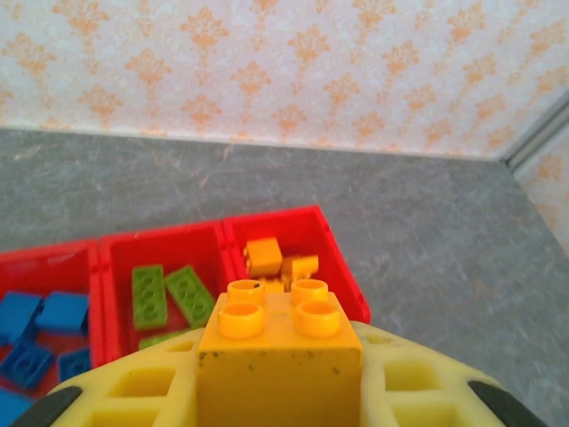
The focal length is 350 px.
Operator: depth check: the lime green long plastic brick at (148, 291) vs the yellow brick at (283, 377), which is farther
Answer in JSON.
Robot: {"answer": "lime green long plastic brick"}
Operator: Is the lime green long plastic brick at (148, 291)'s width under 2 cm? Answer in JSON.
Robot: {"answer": false}
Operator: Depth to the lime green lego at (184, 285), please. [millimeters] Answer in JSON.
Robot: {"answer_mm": 386}
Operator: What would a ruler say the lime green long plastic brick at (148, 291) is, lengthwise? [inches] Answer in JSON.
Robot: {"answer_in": 2.7}
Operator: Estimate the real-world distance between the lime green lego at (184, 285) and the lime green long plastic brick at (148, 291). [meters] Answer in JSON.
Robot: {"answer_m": 0.037}
